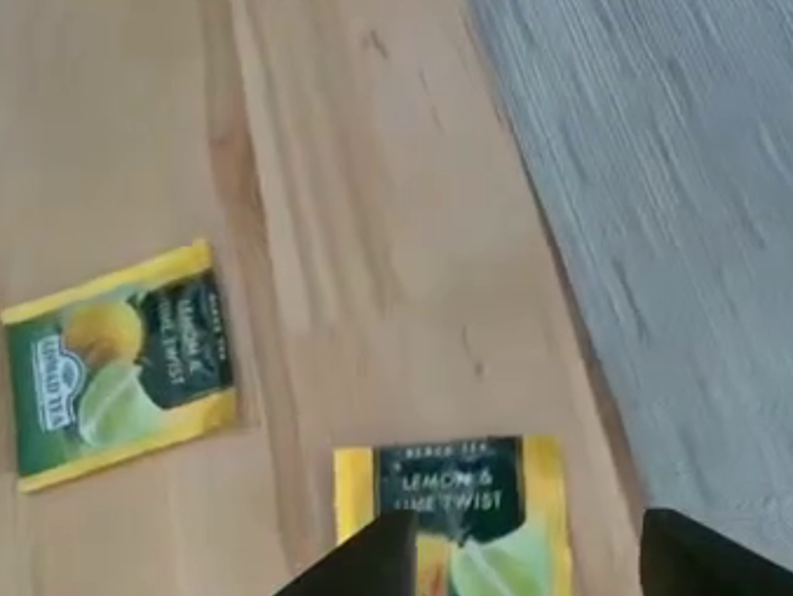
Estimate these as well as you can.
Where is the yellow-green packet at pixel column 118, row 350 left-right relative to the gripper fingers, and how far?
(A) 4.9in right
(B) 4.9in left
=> (B) 4.9in left
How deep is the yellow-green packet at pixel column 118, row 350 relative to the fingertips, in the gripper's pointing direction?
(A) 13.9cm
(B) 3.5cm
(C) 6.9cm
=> (A) 13.9cm
